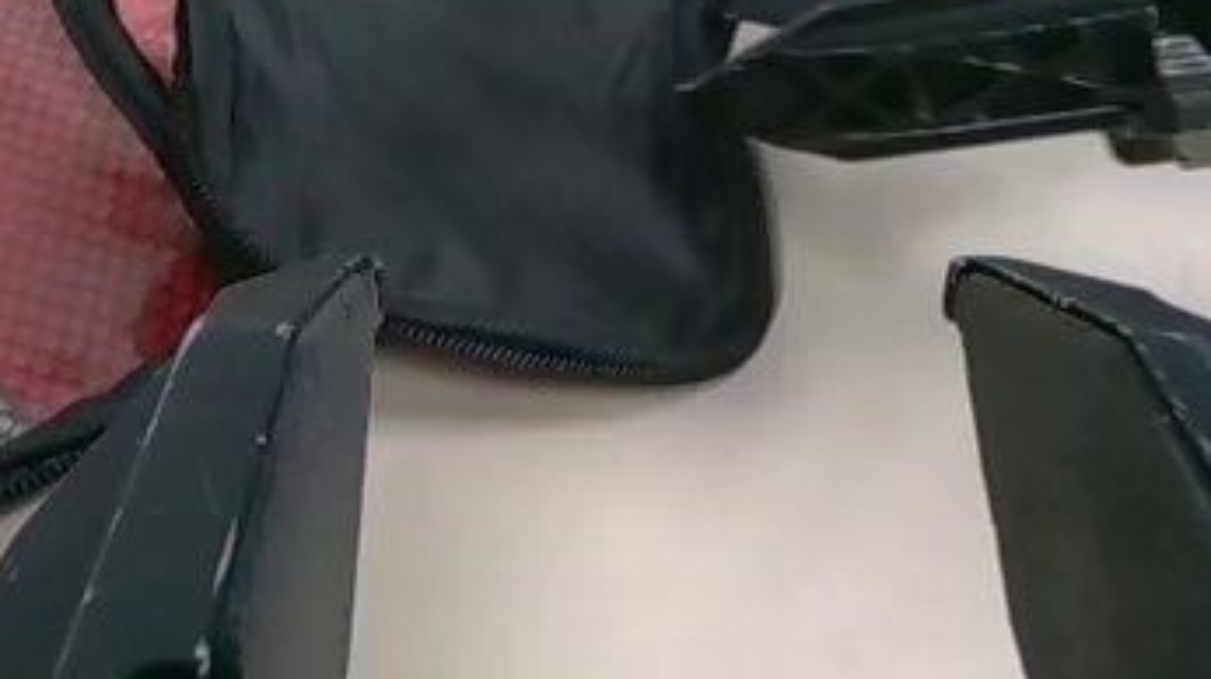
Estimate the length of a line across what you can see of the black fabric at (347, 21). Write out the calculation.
Actual size ≈ 14.4 cm
Edge pixels: (64, 21), (719, 21)
Size in pixels = 719 - 64 = 655 px
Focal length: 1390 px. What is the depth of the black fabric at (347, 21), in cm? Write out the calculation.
Distance = focal length × actual size / size in pixels = 1390 × 14.4 / 655 = 30.6 cm
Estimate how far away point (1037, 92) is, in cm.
24.2
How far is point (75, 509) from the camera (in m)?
0.068
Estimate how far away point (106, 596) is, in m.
0.063
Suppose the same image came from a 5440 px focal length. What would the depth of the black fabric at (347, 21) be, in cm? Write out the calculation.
Distance = focal length × actual size / size in pixels = 5440 × 14.4 / 655 = 119.6 cm
